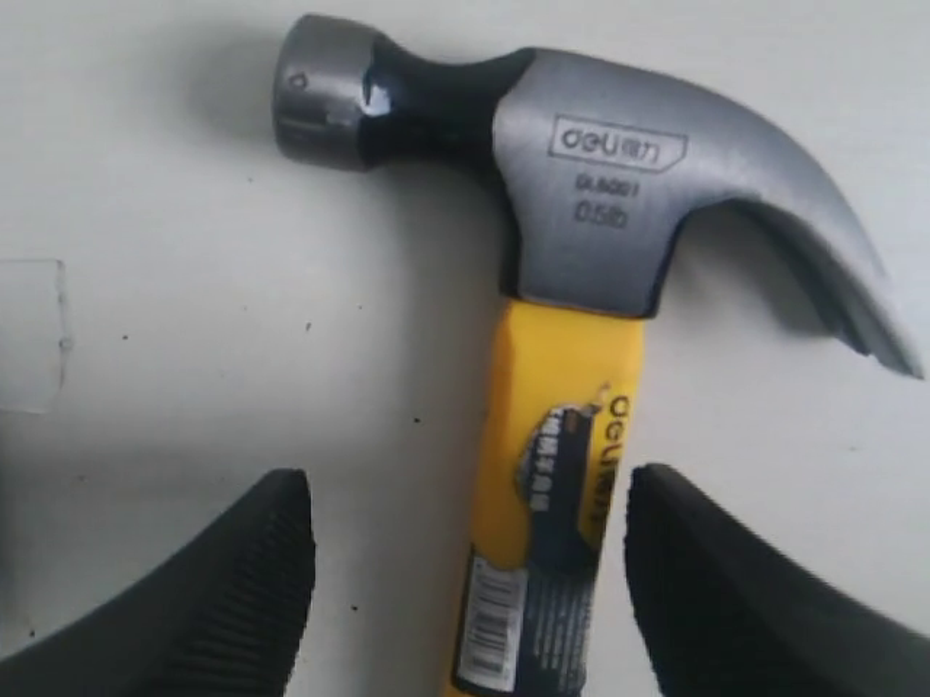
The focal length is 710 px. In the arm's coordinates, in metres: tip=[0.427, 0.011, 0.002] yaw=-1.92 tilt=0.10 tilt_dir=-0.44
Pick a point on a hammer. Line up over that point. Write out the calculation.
Hammer: at (599, 153)
Going straight down, the gripper lands at: (471, 511)
Gap right in the image ~ 0.017 m
Gap up in the image ~ 0.061 m
Image right, in the arm's axes = (cos(yaw), sin(yaw)) = (cos(-1.92), sin(-1.92)) = (-0.342, -0.940)
Image up, in the arm's axes = (-sin(yaw), cos(yaw)) = (0.940, -0.342)
Move = gap right * image right + gap up * image up = 0.017 * (-0.342, -0.940) + 0.061 * (0.940, -0.342) = (0.052, -0.037) m
Goal = tip + move = (0.427, 0.011) + (0.052, -0.037) = (0.479, -0.026) m
Distance to move = sqrt(0.052**2 + (-0.037)**2) = 0.064 m
Lined up before the move (within 0.02 m)? 0.064 >= 0.02, so no
